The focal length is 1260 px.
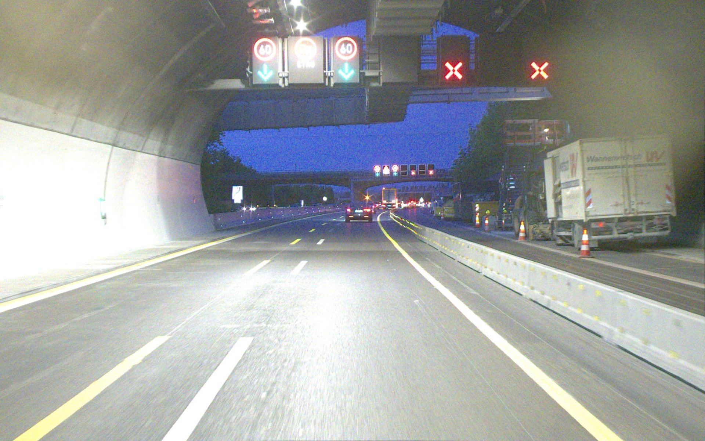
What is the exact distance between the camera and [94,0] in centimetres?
2366

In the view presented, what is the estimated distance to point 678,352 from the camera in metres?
10.7

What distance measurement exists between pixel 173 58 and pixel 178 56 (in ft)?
1.35

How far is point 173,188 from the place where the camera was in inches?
1780

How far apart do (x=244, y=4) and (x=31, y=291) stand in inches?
636

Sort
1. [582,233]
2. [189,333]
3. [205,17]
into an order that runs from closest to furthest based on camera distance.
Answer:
[189,333] < [205,17] < [582,233]

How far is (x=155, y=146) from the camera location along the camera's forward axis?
39.7m

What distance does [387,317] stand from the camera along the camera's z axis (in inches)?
652

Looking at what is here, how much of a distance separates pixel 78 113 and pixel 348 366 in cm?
1802

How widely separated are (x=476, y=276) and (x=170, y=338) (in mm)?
12223

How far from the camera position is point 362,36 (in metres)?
39.5

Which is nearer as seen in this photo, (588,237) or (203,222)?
(588,237)

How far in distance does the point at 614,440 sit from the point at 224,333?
23.1 feet

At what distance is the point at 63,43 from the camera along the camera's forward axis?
79.1 feet

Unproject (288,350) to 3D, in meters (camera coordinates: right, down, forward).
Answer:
(-0.63, 1.36, 12.80)

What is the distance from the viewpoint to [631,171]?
35.0 m

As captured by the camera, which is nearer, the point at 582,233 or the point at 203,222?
the point at 582,233

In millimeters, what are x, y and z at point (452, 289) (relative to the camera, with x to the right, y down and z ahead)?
(1739, 1240, 21461)

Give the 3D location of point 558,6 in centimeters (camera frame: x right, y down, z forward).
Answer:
(596, -594, 3592)

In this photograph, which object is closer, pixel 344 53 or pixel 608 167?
pixel 608 167

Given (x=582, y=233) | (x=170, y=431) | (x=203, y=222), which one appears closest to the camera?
(x=170, y=431)

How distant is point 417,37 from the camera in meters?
39.5

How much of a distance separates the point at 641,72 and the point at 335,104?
913 inches
